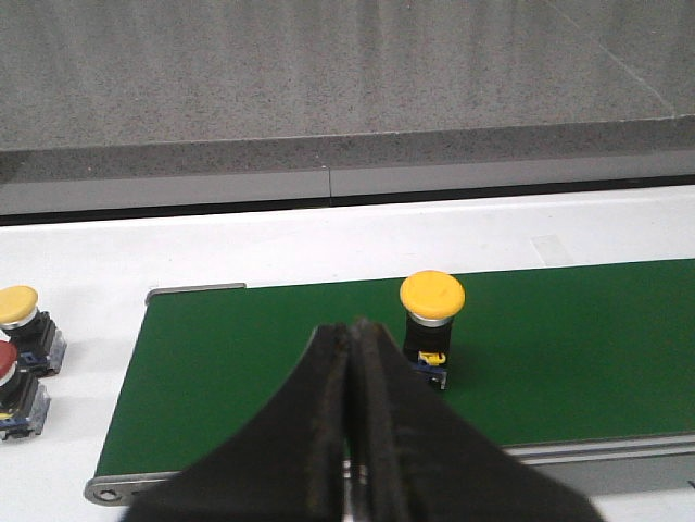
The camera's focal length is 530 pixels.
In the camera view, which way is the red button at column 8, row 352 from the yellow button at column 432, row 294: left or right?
left
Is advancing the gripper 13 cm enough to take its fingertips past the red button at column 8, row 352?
No.
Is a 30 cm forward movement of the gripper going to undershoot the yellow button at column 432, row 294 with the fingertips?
No.
